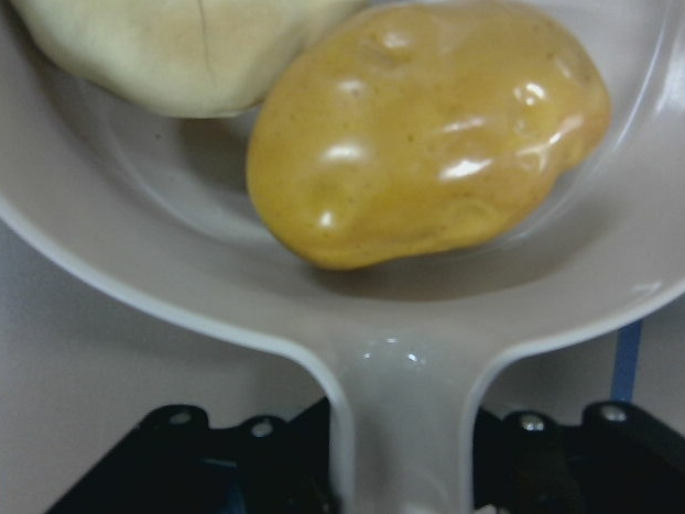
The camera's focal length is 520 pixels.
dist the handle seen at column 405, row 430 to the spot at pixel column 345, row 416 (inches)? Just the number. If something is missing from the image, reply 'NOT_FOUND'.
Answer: 0.5
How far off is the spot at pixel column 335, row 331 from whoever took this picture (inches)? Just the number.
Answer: 4.5
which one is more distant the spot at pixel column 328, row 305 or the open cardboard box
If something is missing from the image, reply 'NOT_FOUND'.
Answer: NOT_FOUND
